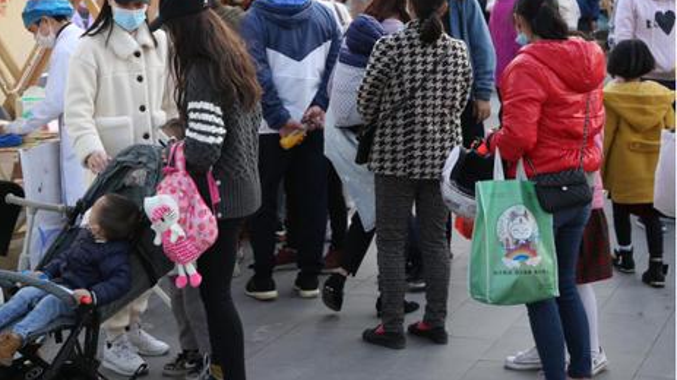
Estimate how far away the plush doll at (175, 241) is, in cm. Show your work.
Edge pixels: (154, 195), (194, 287)
Physical span ≈ 38.2 cm
Apparent span = √((194 − 154)² + (287 − 195)²) = 100 px
Focal length ≈ 1150 px
Distance from the camera = focal length × physical span ÷ apparent span = 1150 × 38.2 ÷ 100 = 439.3 cm
